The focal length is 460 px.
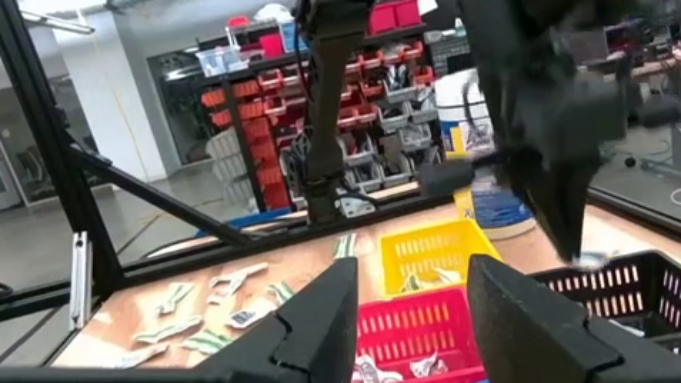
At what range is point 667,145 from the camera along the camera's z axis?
10.199 feet

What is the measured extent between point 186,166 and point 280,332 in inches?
197.52

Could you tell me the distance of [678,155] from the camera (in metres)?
2.596

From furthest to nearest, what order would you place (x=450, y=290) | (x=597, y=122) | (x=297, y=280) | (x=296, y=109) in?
(x=296, y=109)
(x=297, y=280)
(x=450, y=290)
(x=597, y=122)

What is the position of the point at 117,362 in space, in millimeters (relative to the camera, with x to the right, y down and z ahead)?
(-246, 189, 524)

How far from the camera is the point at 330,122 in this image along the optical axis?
2.162 feet

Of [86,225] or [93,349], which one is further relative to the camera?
[86,225]

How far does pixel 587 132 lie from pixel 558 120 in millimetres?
17

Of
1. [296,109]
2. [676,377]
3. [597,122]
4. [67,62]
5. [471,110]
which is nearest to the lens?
[676,377]

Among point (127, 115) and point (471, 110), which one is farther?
point (127, 115)

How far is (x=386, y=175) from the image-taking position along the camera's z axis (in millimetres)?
2395

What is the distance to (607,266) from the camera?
36.6 cm

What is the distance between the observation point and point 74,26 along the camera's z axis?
431.5 centimetres

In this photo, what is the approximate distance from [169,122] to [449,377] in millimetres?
4768

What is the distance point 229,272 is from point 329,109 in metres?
0.286

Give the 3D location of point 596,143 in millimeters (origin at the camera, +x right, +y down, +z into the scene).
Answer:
(145, -27, 254)

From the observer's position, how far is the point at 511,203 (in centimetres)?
56.6

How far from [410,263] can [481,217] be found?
0.403 feet

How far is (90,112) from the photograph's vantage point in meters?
4.622

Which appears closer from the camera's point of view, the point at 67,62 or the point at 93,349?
the point at 93,349

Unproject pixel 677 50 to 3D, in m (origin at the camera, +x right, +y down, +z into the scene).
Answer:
(1.759, -0.735, 2.311)

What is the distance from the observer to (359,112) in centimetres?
233.3

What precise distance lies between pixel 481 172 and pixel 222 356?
0.279 metres
